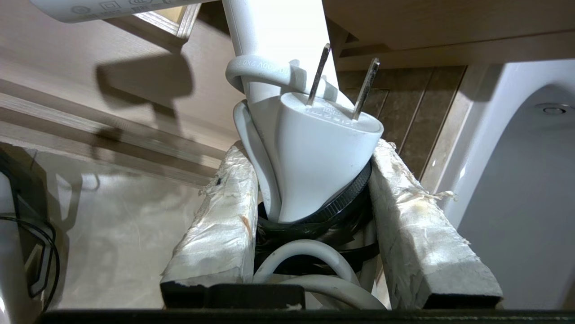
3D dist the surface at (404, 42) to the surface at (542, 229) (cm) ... 82
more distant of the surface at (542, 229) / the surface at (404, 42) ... surface at (542, 229)
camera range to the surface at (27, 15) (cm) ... 44
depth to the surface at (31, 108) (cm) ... 38
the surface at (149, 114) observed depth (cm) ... 55
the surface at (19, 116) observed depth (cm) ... 35
